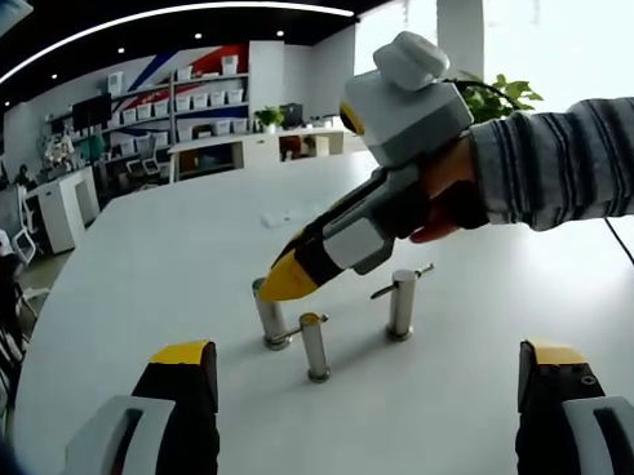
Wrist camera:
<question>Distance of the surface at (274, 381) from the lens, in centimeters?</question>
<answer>It's roughly 19.8 centimeters from the lens.</answer>
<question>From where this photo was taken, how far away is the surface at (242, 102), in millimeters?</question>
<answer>4571 millimeters from the camera.</answer>
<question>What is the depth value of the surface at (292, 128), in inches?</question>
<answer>Roughly 140.3 inches from the viewpoint.</answer>
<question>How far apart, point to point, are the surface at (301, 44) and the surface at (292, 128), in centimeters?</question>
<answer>Roughly 288.9 centimeters in a straight line.</answer>
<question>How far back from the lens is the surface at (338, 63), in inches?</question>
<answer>I'd say 170.8 inches.</answer>
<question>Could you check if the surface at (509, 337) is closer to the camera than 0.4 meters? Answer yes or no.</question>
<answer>Yes.</answer>
